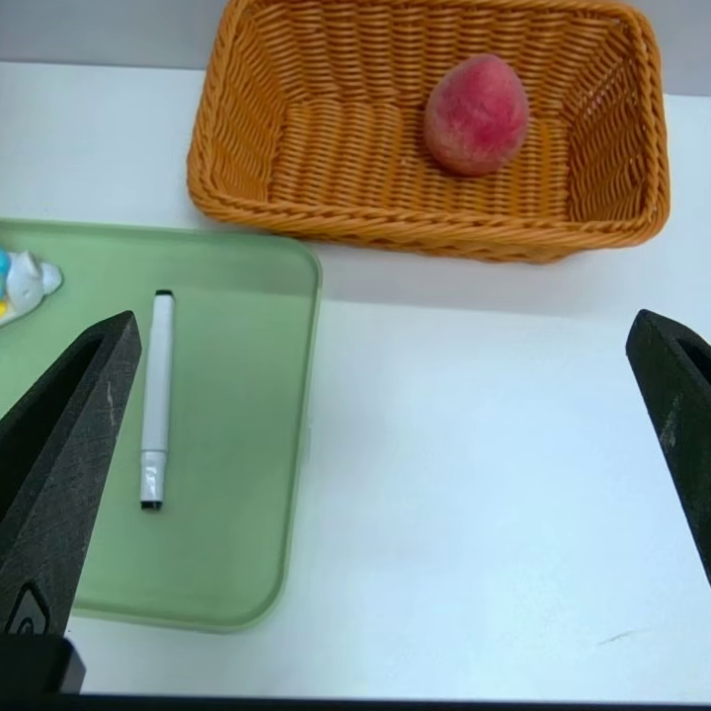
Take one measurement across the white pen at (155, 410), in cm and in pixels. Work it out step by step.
Real size ≈ 15.1 cm
Edges: (151, 510), (162, 290)
Size in the image = √((162 − 151)² + (510 − 290)²) = 220 px
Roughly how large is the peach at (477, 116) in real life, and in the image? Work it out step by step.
Real size ≈ 7.2 cm
Edges: (434, 154), (519, 80)
Size in the image = √((519 − 434)² + (154 − 80)²) = 113 px
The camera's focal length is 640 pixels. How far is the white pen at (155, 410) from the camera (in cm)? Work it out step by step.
Depth = focal length × real size / size in the image = 640 × 15.1 / 220 = 43.9 cm
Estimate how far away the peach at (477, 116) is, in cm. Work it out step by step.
Depth = focal length × real size / size in the image = 640 × 7.2 / 113 = 40.8 cm
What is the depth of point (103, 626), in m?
0.39
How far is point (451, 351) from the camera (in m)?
0.44
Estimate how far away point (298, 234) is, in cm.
46.7
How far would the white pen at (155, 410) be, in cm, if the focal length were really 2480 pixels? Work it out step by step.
Depth = focal length × real size / size in the image = 2480 × 15.1 / 220 = 170.2 cm
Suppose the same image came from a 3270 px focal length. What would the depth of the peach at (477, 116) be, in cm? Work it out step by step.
Depth = focal length × real size / size in the image = 3270 × 7.2 / 113 = 208.4 cm
